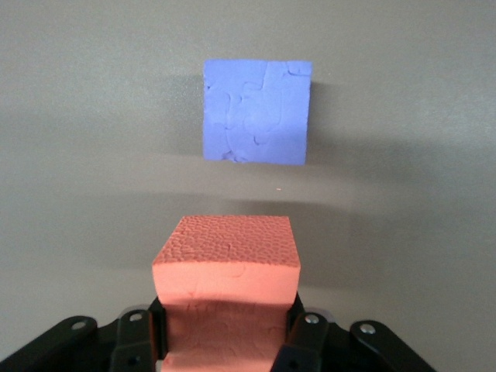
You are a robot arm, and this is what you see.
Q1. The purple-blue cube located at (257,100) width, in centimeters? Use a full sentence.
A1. A grasp on the purple-blue cube located at (257,100) requires a jaw opening of about 6.0 cm.

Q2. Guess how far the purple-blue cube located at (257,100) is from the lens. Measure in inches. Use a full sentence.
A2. The camera is separated from the purple-blue cube located at (257,100) by 6.8 in.

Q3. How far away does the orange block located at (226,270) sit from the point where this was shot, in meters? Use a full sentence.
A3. The orange block located at (226,270) appears at a camera distance of 0.121 m.

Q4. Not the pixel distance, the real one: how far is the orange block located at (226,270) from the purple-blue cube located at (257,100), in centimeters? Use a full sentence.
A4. The direct distance between the orange block located at (226,270) and the purple-blue cube located at (257,100) works out to 10.0 cm.

